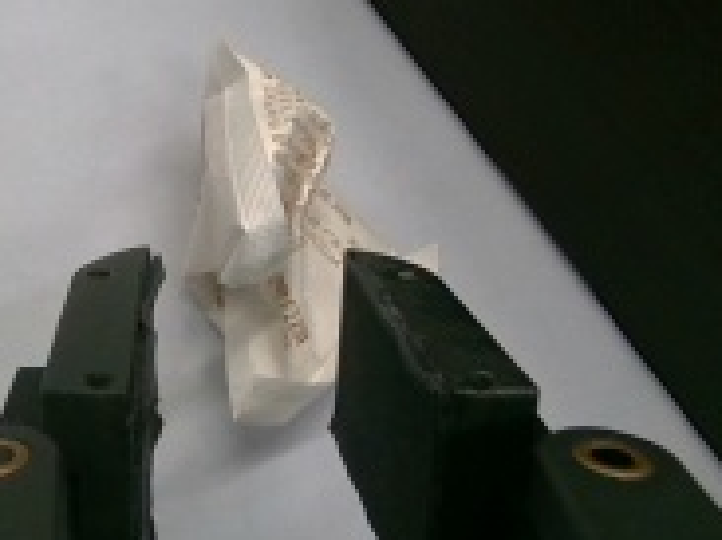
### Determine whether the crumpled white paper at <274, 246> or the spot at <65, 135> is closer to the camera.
crumpled white paper at <274, 246>

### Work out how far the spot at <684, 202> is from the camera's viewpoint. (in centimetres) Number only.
13.7

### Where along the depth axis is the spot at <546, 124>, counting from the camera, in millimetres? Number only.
150

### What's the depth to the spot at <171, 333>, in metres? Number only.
0.135

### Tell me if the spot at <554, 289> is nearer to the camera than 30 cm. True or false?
True.

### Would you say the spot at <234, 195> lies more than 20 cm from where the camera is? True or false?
False.

